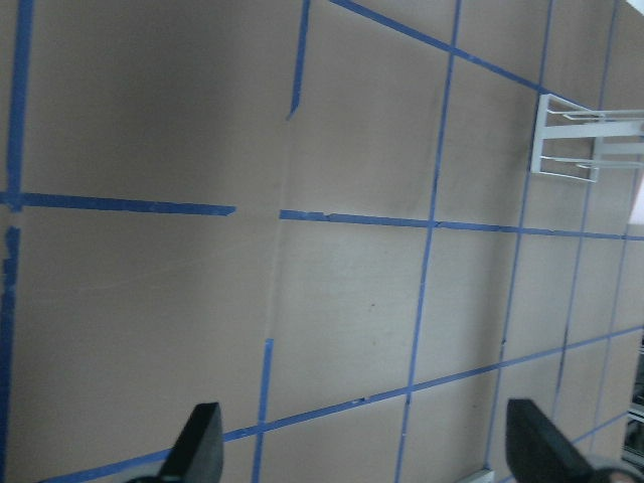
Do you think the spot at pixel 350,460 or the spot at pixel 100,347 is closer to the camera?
spot at pixel 100,347
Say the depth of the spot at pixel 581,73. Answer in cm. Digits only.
86.3
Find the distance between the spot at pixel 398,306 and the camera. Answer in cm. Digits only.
63.4
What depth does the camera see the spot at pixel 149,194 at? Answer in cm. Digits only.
41.3
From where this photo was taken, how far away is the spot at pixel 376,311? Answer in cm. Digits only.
60.9
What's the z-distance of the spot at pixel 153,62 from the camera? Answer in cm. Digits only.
40.1
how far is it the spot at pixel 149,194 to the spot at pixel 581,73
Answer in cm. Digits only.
82.0
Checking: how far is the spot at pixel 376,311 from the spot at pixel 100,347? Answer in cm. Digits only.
33.3
